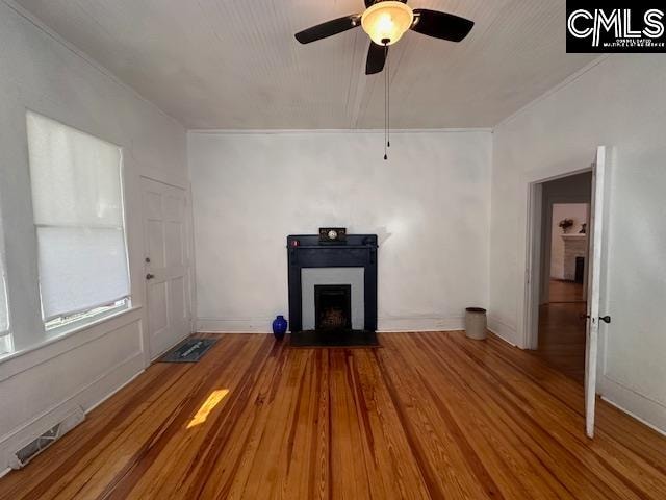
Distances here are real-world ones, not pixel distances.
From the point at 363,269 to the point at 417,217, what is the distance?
1051 mm

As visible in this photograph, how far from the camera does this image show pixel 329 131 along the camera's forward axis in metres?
3.59

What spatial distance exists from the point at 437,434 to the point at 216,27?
3150mm

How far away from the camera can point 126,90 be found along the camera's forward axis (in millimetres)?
2514

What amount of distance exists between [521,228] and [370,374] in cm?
242

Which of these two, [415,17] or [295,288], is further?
[295,288]

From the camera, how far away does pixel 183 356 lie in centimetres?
295

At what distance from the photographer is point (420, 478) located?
146cm

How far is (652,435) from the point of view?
1.74 meters

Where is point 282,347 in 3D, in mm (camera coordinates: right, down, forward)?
(-619, 1194, 3219)

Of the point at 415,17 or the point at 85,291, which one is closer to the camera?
the point at 415,17

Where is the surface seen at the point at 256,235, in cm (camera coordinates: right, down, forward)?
(-107, -20, 366)

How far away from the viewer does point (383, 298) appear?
3695 millimetres

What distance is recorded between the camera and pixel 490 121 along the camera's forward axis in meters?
3.38

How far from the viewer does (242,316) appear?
3684mm

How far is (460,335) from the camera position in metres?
3.51

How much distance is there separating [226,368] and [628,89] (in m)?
4.16

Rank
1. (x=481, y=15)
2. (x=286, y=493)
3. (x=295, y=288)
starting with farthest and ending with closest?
1. (x=295, y=288)
2. (x=481, y=15)
3. (x=286, y=493)

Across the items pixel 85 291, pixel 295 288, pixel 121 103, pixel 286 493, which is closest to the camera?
pixel 286 493

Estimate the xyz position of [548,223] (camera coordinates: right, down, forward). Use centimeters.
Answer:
(381, -47, 462)

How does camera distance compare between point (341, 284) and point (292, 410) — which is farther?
point (341, 284)

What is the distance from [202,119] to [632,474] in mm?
4706

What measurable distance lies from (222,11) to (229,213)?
2334 millimetres
